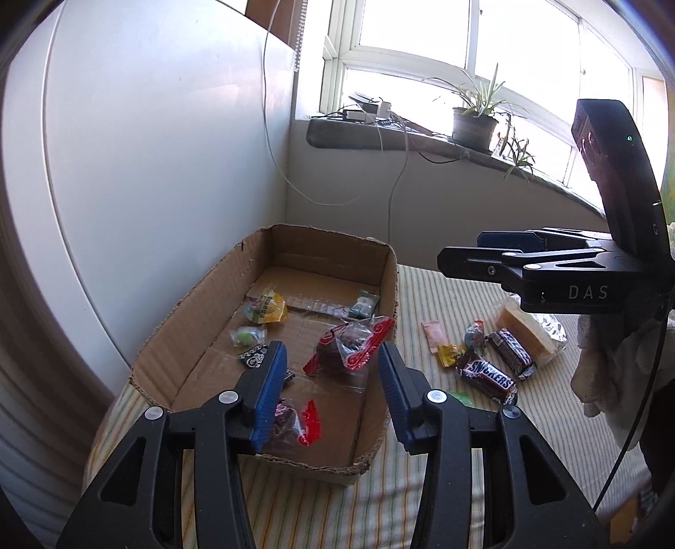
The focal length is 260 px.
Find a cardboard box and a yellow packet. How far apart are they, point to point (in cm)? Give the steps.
Cardboard box: at (188, 361), depth: about 19.6 cm
Yellow packet: at (270, 307), depth: about 25.9 cm
Gap in the image plane: about 7.7 cm
Depth gap = 25.9 - 19.6 = 6.3 cm
Straight-line distance = sqrt(gap in the image plane^2 + depth gap^2) = sqrt(7.7^2 + 6.3^2) = 9.9 cm
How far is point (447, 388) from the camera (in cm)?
21.9
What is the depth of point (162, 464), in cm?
4.6
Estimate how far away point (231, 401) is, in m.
0.075
